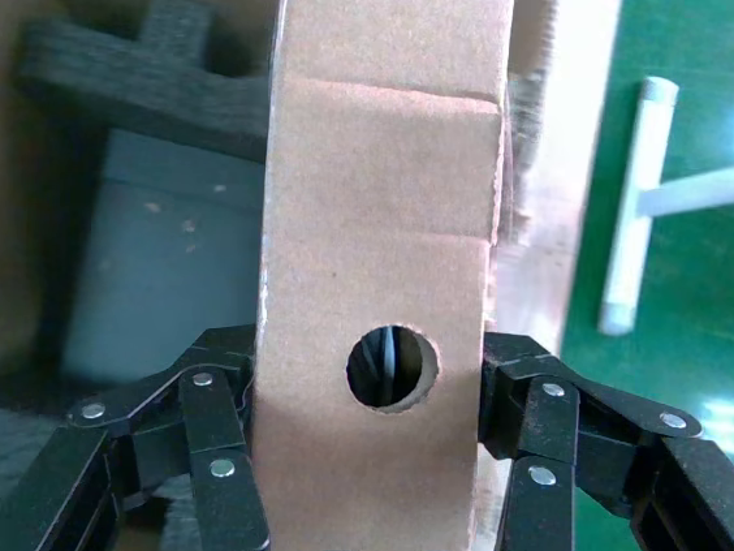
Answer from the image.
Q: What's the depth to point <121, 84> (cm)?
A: 33.1 cm.
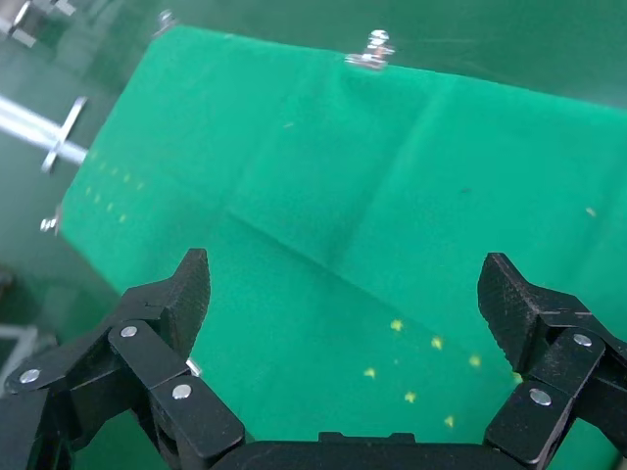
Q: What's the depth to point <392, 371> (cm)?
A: 50.8 cm.
